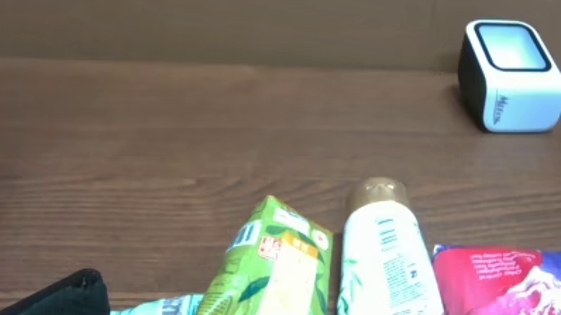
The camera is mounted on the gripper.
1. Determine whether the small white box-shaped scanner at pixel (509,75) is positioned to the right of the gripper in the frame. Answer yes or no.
Yes.
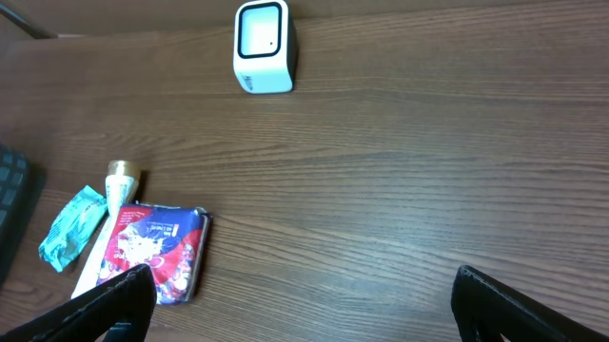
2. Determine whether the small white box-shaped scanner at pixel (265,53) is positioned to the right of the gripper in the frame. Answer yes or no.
No.
